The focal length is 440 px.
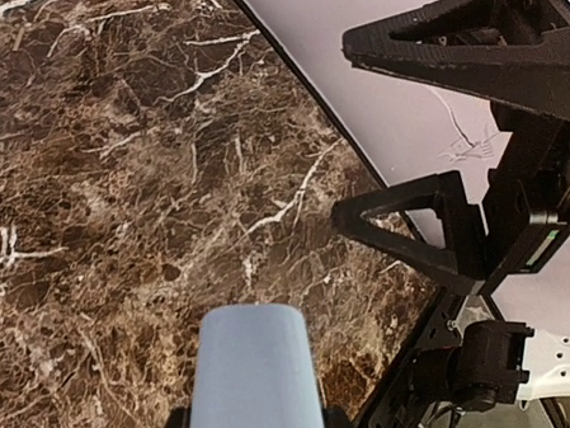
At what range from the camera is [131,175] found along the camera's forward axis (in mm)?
372

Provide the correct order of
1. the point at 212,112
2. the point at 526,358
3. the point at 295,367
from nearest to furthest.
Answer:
the point at 295,367 → the point at 526,358 → the point at 212,112

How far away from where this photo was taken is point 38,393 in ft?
0.89

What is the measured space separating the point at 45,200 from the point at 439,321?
47.6cm

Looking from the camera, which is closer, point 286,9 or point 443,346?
point 443,346

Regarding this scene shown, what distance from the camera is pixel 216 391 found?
0.08 m

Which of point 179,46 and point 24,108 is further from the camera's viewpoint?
point 179,46

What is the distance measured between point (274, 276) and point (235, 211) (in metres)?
0.07

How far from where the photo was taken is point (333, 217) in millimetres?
211

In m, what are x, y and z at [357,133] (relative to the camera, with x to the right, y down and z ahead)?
(0.106, -0.116, 0.625)

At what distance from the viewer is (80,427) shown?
11.07 inches

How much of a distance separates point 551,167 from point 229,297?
299 mm

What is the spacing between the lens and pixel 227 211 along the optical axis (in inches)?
16.47

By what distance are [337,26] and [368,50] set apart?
46.6cm

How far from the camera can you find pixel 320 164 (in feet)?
1.67

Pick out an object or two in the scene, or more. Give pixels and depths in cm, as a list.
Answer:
- plug [255, 393]: 8.1 cm

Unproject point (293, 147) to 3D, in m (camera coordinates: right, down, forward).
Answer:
(0.010, -0.075, 0.492)

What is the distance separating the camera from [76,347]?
0.986ft
